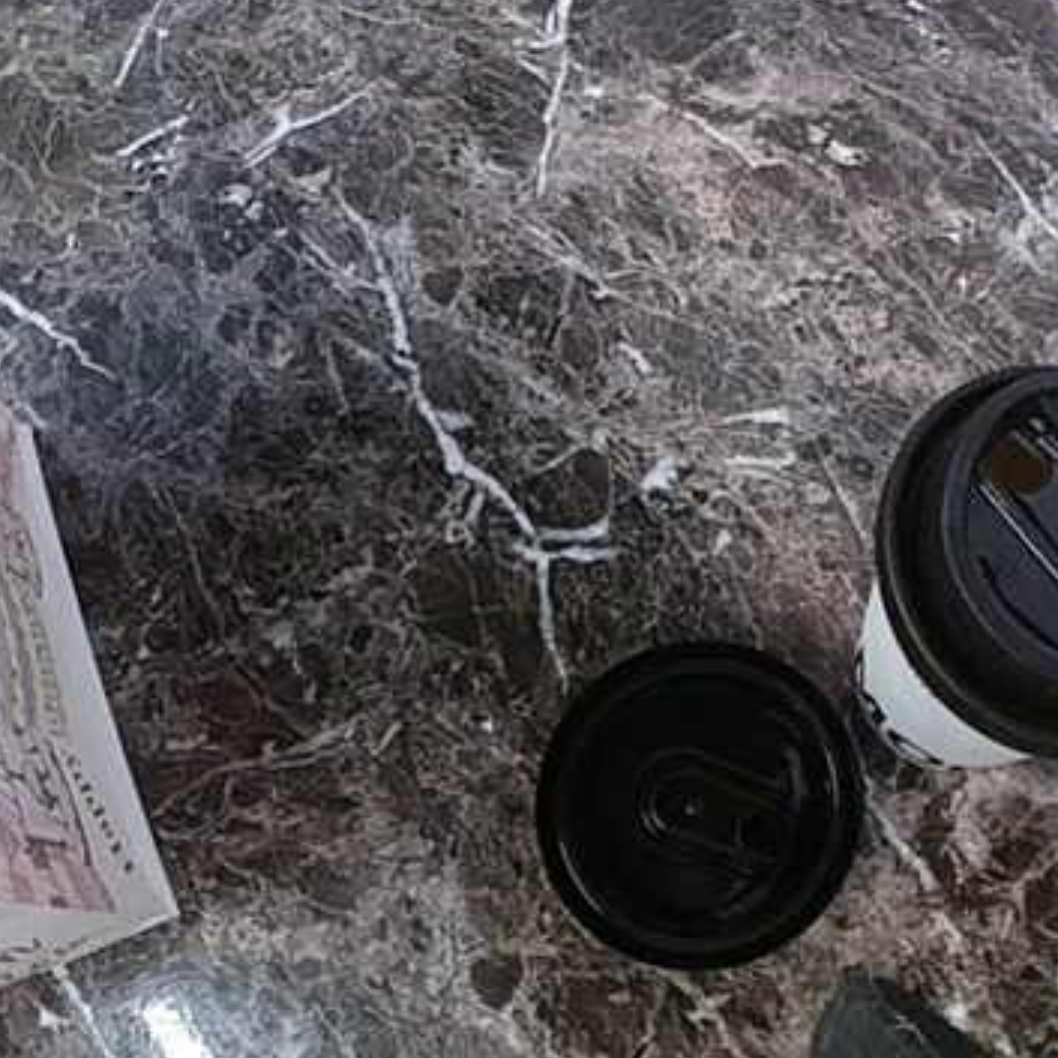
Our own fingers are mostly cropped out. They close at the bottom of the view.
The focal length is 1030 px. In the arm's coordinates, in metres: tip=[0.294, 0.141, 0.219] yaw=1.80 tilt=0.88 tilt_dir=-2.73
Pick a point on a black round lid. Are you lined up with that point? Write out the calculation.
Black round lid: pixel (699, 792)
Spot straight below the gripper: (546, 987)
Error right in the picture ~ 0.047 m
Error up in the picture ~ 0.053 m
Picture right, in the arm's axes = (cos(yaw), sin(yaw)) = (cos(1.80), sin(1.80)) = (-0.227, 0.974)
Picture up, in the arm's axes = (-sin(yaw), cos(yaw)) = (-0.974, -0.227)
Move = error right * picture right + error up * picture up = 0.047 * (-0.227, 0.974) + 0.053 * (-0.974, -0.227) = (-0.062, 0.034) m
Target = tip + move = (0.294, 0.141) + (-0.062, 0.034) = (0.232, 0.175) m
Distance to move = sqrt((-0.062)**2 + 0.034**2) = 0.071 m
Lined up (within 0.02 m)? 0.071 >= 0.02, so no
